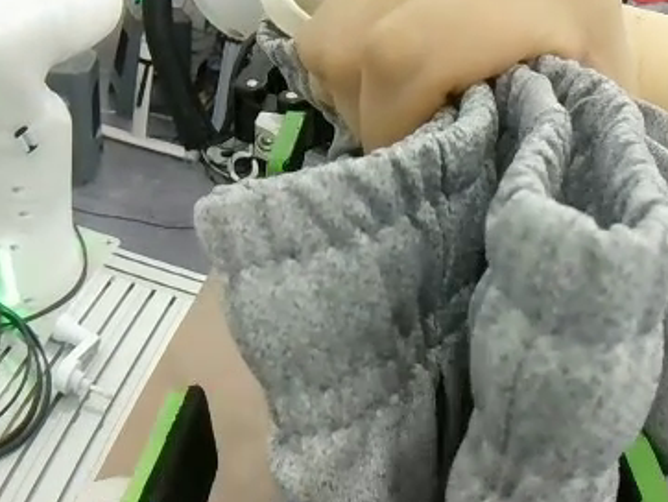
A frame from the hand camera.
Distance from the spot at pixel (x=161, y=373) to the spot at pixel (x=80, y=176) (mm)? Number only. 1922
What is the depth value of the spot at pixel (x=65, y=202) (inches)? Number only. 29.9
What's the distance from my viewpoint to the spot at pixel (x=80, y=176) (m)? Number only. 2.287
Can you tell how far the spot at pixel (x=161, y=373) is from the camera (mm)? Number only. 564
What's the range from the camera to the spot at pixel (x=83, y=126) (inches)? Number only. 85.4
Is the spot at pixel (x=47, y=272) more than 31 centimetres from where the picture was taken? yes
